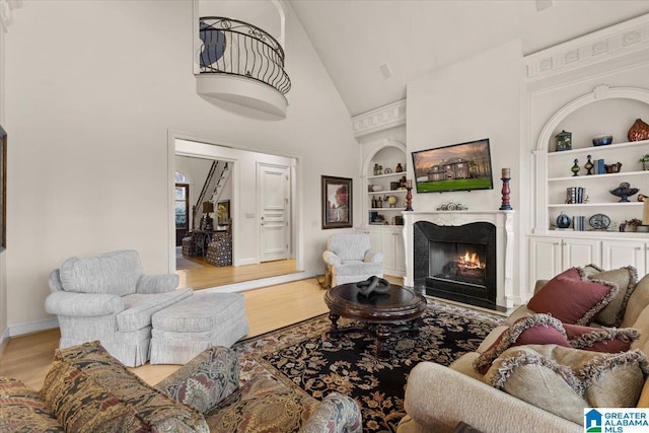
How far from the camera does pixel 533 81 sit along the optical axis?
4102 millimetres

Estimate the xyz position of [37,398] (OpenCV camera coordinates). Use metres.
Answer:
(-0.79, 0.50, 0.80)

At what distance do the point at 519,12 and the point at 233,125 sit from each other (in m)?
4.38

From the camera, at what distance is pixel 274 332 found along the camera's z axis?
3.19m

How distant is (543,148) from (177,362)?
5.18 m

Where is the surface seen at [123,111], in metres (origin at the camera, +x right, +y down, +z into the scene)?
(-2.63, -1.38, 3.80)

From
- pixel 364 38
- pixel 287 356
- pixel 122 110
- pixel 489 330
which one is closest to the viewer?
pixel 287 356

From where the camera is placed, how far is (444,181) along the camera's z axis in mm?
4926

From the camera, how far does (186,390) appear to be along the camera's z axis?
3.79 feet

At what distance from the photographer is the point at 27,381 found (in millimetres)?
2281

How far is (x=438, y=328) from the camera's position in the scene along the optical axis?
3.28m

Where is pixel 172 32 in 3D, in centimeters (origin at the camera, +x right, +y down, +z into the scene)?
(-218, -264, 419)

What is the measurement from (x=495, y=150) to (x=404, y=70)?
2207 mm

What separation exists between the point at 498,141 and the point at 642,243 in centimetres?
204

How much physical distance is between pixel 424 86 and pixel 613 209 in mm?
3287

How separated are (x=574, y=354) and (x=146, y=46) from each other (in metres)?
5.25

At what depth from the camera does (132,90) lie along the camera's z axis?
3865 mm

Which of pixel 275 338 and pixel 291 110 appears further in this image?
pixel 291 110

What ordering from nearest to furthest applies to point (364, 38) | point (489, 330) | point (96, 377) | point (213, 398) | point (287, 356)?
point (96, 377) → point (213, 398) → point (287, 356) → point (489, 330) → point (364, 38)

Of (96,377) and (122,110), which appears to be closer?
(96,377)

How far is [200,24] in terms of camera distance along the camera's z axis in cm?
486

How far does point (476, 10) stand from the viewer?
13.3ft
